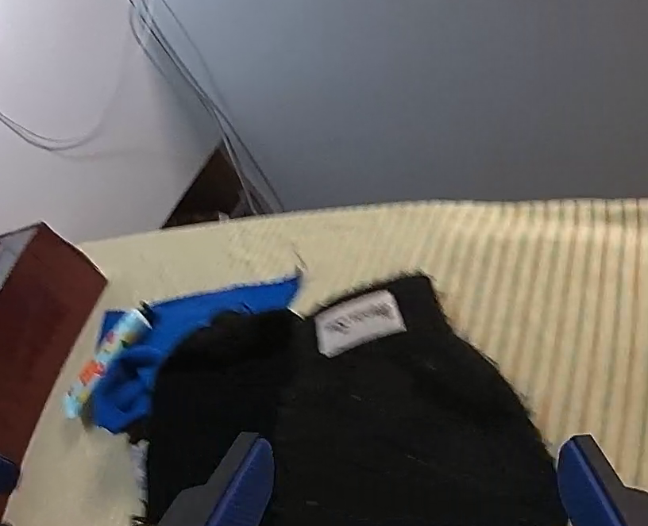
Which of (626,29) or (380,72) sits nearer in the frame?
(626,29)

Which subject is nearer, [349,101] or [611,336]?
[611,336]

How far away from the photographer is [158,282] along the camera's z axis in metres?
0.426

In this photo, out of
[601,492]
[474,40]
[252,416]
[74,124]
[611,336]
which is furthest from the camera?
[74,124]

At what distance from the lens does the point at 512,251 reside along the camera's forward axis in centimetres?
25.8

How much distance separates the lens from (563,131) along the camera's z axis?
591 millimetres

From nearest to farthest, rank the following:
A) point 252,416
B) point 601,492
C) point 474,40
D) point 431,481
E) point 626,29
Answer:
point 601,492 < point 431,481 < point 252,416 < point 626,29 < point 474,40

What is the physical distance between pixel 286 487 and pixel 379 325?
8.8 cm

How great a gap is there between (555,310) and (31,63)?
27.67 inches

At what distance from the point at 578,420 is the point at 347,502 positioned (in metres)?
0.106

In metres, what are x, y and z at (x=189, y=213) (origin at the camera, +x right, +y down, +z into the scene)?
(-0.250, -0.094, 0.882)

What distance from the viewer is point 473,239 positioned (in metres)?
0.276

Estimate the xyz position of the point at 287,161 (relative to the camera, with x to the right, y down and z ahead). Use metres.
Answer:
(-0.069, -0.185, 0.883)

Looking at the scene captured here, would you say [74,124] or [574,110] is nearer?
[574,110]

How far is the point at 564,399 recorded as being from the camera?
19.4 centimetres

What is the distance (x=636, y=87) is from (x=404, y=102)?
32.2 centimetres

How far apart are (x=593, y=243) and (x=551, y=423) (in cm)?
10.5

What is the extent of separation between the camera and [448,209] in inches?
11.91

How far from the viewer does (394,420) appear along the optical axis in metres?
0.203

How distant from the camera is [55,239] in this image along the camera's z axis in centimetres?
43.5

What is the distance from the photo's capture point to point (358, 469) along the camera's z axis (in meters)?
0.188

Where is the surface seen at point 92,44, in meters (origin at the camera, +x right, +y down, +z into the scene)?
(-0.364, -0.333, 0.636)

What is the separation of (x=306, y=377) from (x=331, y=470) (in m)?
0.052
